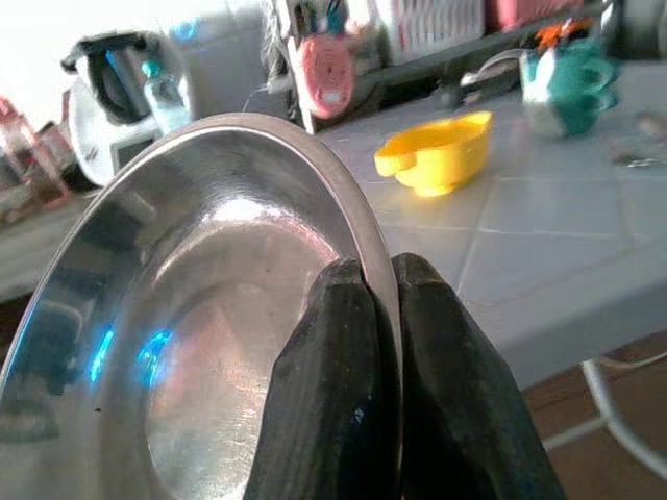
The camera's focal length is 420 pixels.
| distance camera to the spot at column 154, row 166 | 149 millimeters |
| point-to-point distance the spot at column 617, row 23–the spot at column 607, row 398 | 810 millimeters |
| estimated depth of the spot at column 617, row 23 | 947 millimeters |
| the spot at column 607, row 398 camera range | 775 millimeters |
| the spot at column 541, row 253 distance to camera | 297 millimeters |
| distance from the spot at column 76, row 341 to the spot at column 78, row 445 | 38 millimeters |
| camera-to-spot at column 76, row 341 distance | 167 millimeters |
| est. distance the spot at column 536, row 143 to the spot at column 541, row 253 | 244 millimeters |
